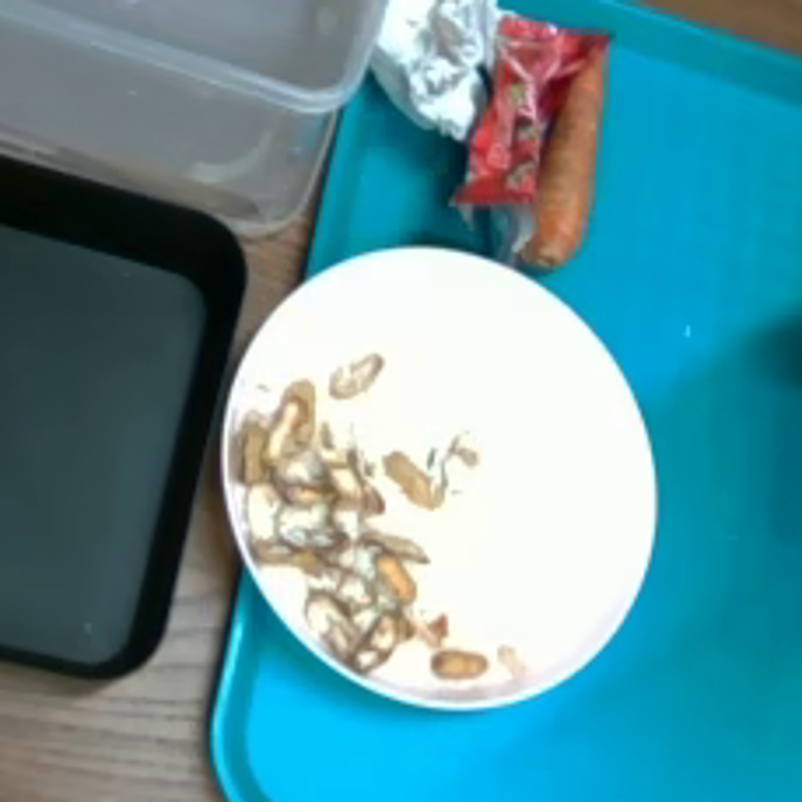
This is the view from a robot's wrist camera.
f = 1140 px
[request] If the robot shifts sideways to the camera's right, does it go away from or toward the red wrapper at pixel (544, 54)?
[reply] Toward
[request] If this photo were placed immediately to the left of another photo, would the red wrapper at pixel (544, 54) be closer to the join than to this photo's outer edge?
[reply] Yes
